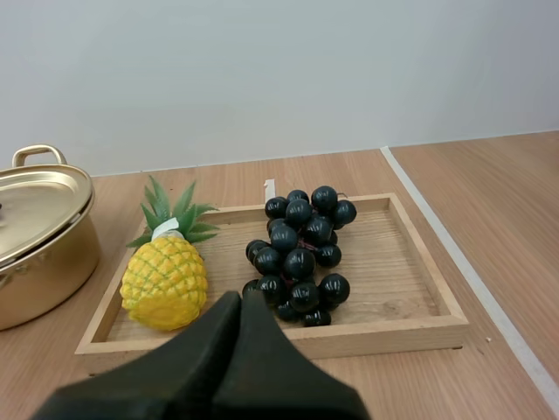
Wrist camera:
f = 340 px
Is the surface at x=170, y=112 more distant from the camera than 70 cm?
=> No
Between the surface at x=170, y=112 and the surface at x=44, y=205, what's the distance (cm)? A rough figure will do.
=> 20 cm
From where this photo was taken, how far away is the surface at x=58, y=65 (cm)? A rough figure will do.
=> 40 cm
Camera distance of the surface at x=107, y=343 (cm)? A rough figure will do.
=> 23 cm
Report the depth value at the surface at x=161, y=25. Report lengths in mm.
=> 379 mm
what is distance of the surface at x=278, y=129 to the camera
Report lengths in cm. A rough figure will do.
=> 46 cm
